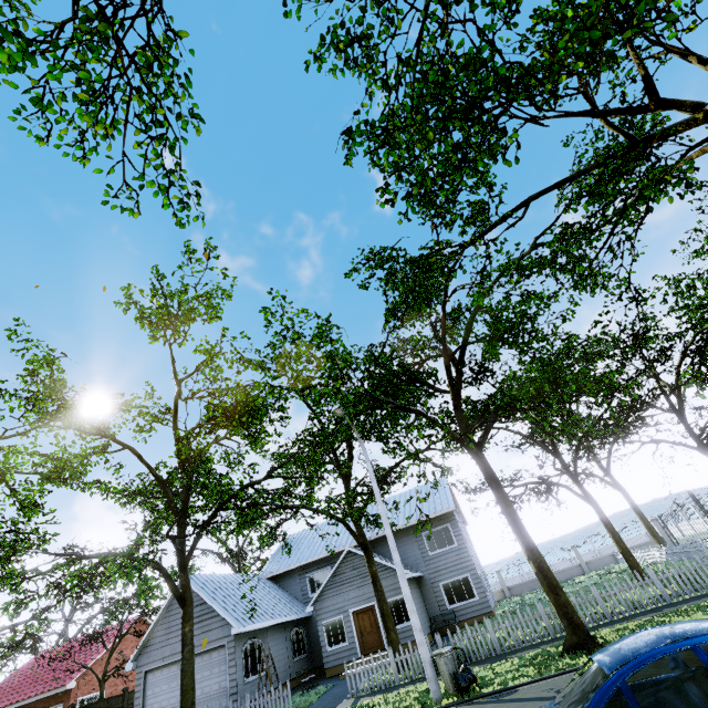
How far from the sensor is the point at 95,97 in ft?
15.1

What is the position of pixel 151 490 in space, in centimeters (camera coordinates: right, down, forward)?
(-1085, 730, 1892)

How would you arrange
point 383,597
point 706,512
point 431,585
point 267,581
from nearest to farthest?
1. point 383,597
2. point 431,585
3. point 267,581
4. point 706,512

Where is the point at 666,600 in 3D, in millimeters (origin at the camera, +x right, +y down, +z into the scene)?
(10635, 8376, 12047)

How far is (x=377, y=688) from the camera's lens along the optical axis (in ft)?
44.3

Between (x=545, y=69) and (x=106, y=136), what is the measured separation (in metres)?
5.50

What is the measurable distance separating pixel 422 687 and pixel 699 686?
1089 centimetres

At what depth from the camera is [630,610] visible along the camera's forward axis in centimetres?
1224

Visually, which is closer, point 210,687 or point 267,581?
point 210,687

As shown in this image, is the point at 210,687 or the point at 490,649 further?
the point at 210,687

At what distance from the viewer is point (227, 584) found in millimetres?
21688

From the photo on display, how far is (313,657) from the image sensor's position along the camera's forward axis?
23000 mm

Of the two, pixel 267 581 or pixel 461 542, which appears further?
pixel 267 581

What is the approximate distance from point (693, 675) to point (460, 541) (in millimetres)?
21592

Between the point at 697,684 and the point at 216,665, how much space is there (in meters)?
21.0

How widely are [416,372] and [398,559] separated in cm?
861

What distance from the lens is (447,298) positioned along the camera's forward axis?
13391mm

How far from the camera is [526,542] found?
11.7m

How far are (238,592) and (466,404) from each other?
17854 millimetres

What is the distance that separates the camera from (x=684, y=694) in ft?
14.1

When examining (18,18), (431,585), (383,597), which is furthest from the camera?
(431,585)

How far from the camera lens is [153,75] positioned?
4555mm

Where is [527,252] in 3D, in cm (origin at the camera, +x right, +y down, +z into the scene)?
(695, -406, 1420)
